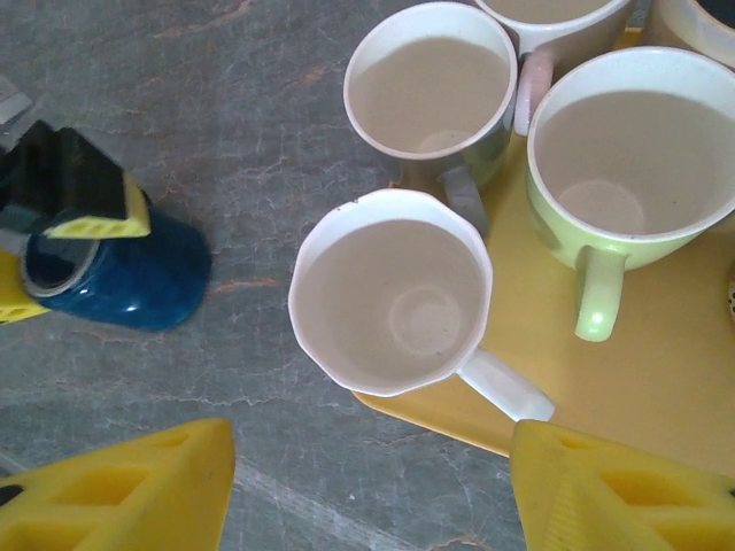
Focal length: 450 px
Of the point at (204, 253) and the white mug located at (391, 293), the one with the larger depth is the point at (204, 253).
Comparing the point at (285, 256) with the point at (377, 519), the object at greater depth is the point at (285, 256).
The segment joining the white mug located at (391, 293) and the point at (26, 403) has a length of 32.8 cm.
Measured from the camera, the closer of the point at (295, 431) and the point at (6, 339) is the point at (295, 431).
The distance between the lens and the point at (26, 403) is 36.9 cm.
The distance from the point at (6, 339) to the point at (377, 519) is 36.0 cm.
